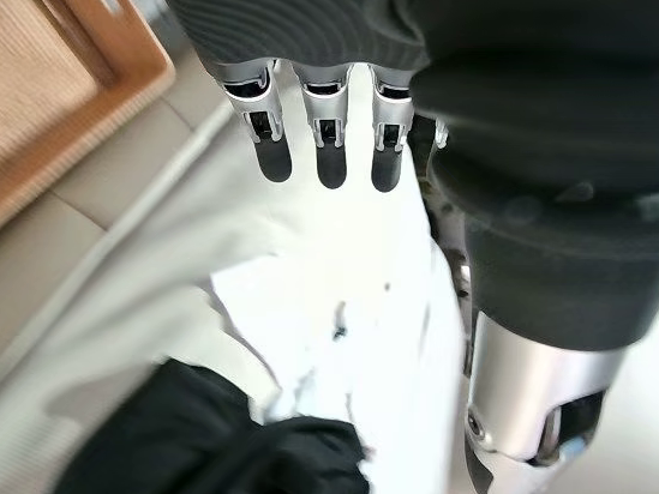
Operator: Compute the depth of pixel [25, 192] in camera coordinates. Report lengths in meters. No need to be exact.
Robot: Estimated at 0.46m.
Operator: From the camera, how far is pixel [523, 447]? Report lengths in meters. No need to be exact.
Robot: The depth is 0.08m.
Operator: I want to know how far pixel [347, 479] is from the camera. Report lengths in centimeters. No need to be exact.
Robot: Approximately 46cm.
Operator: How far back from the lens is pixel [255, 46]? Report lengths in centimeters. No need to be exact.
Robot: Roughly 9cm from the viewpoint.
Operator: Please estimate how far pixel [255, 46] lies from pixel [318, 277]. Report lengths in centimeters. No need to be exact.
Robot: Estimated: 52cm.
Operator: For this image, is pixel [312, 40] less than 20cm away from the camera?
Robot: Yes.
